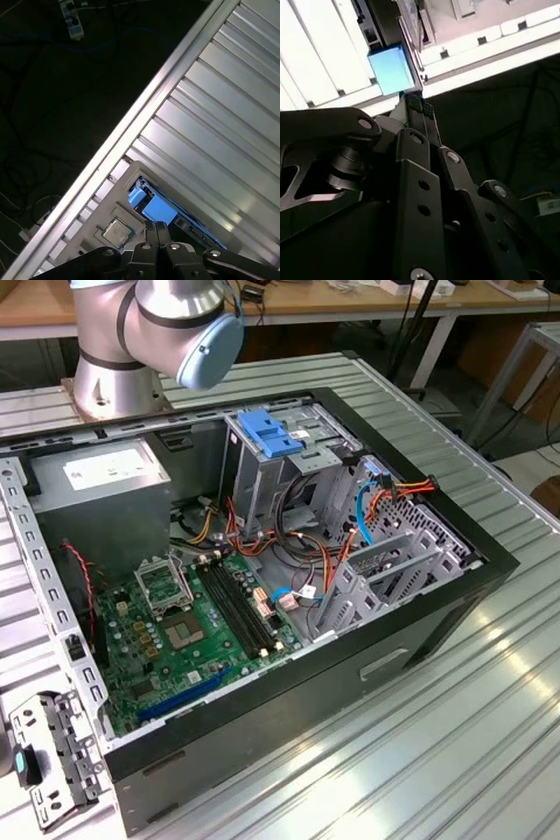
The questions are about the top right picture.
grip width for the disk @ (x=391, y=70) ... 0.020 m.
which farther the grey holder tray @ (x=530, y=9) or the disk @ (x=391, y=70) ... The grey holder tray.
